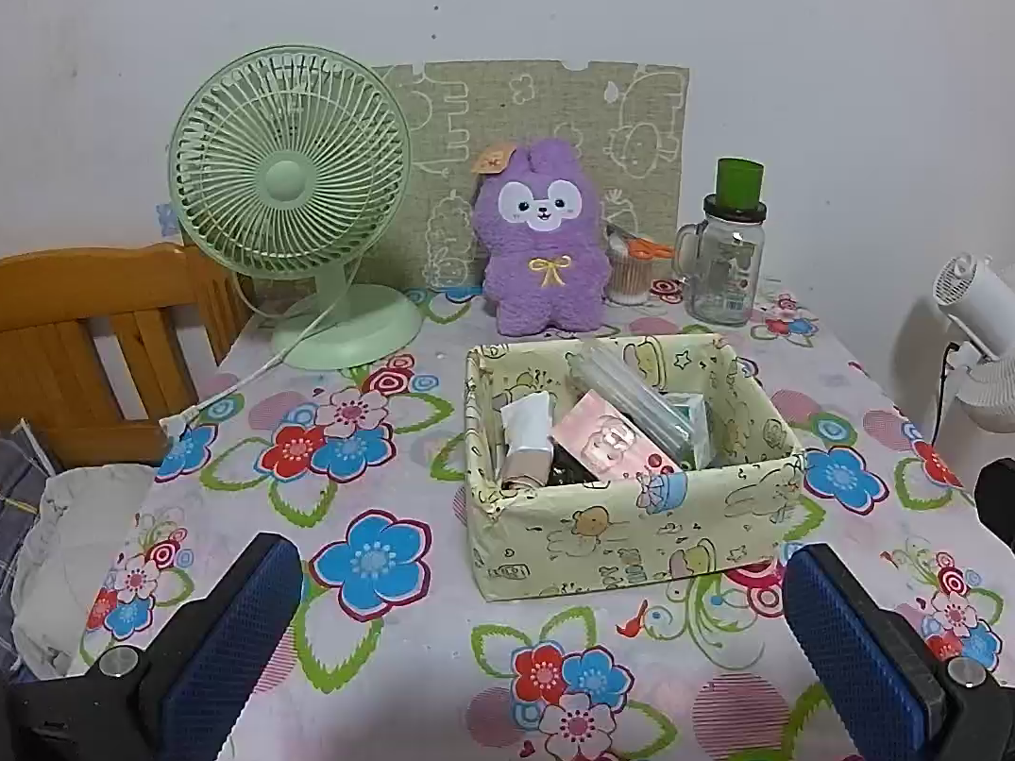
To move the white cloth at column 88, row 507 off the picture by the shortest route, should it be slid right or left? left
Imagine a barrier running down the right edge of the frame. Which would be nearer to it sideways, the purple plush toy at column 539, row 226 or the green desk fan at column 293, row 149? the purple plush toy
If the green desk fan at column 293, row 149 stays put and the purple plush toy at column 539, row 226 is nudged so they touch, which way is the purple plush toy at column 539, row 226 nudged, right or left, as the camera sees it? left
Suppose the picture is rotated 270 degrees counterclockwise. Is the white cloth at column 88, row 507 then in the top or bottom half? top
